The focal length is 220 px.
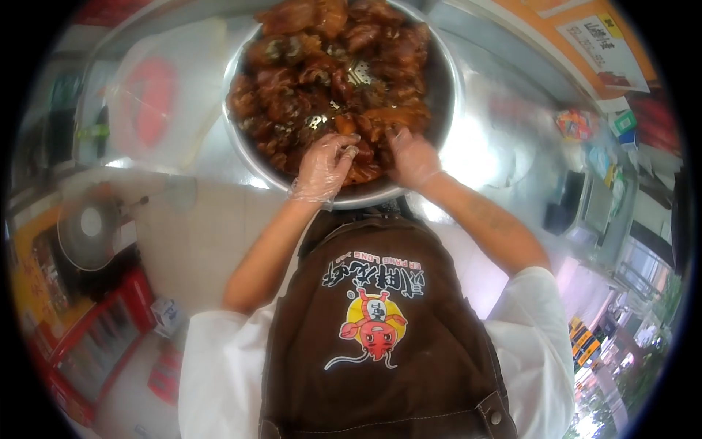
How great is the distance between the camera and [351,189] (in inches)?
23.22

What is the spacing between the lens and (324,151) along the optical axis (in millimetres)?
367

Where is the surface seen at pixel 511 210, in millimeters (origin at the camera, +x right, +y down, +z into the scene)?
(582, -47, 640)

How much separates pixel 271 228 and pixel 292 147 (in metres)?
0.25

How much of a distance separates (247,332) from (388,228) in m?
0.26

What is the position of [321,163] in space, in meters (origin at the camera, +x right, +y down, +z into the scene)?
(-0.045, -0.102, 0.367)

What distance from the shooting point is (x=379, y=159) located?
1.780 ft

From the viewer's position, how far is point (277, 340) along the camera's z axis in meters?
0.21

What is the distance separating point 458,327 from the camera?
0.698ft

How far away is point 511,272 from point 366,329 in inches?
10.69

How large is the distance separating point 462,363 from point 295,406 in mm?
160

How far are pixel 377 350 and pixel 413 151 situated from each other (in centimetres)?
35.8

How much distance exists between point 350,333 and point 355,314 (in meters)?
0.03

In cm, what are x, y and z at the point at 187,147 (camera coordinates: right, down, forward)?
(-56.3, -27.1, 60.6)

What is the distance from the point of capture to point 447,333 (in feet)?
0.68

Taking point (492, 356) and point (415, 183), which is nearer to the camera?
point (492, 356)

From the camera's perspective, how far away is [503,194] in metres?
0.64

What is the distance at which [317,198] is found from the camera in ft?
1.23

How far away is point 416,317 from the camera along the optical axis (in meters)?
0.24
